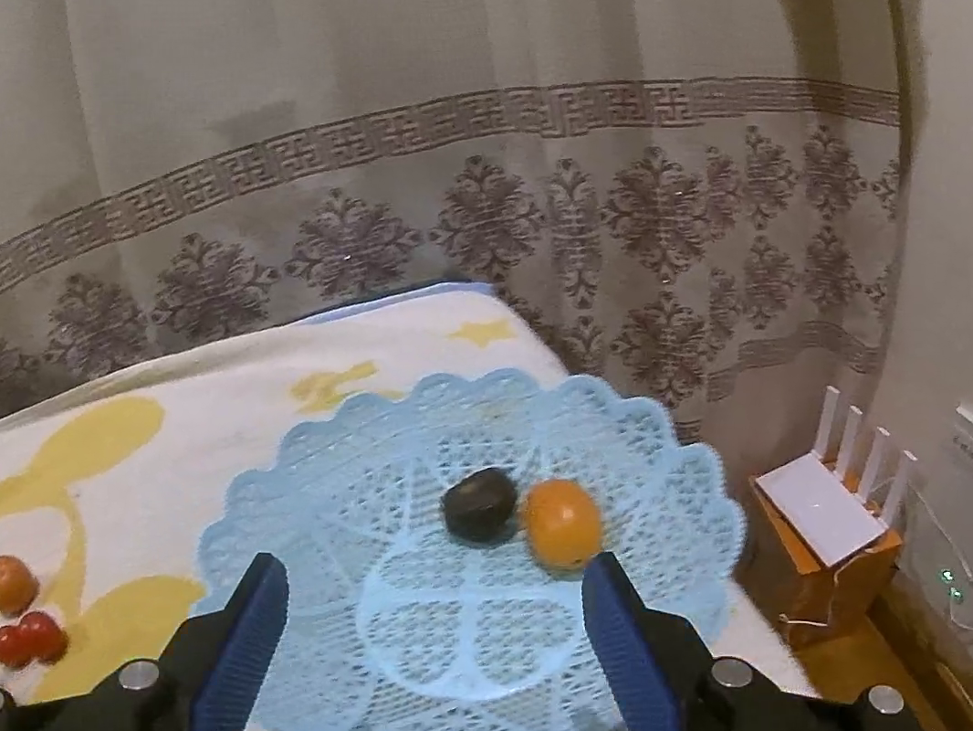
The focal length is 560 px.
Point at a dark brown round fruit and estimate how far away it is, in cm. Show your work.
Location: (479, 509)
Edge pixels: (447, 528), (516, 489)
Span in pixels = √((516 − 447)² + (528 − 489)²) = 79 px
True span ≈ 3.8 cm
Depth = focal length × true span / span in pixels = 560 × 3.8 / 79 = 26.9 cm
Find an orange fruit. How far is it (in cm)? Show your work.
Location: (560, 517)
Edge pixels: (550, 480), (575, 569)
Span in pixels = √((575 − 550)² + (569 − 480)²) = 92 px
True span ≈ 4.1 cm
Depth = focal length × true span / span in pixels = 560 × 4.1 / 92 = 25.0 cm
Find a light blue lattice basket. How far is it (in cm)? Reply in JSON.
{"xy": [428, 658], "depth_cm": 22.1}
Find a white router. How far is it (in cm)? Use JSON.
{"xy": [834, 517], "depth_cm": 73.4}
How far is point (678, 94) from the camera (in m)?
0.44
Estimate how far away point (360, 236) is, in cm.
57.6
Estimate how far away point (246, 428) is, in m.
0.40
